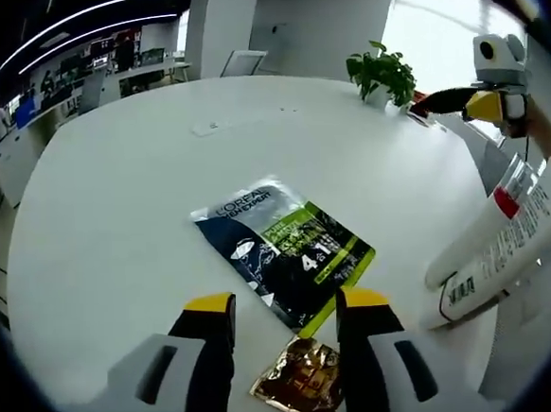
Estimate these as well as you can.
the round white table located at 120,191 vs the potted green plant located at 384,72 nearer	The round white table.
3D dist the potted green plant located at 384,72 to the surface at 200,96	75.8 centimetres.
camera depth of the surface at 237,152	29.6 centimetres.
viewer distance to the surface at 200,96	52.0 centimetres.
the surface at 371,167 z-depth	32.0 centimetres.
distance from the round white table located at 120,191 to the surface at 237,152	18.3 centimetres.
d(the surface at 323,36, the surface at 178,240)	295.1 centimetres.
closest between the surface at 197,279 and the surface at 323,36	The surface at 197,279.
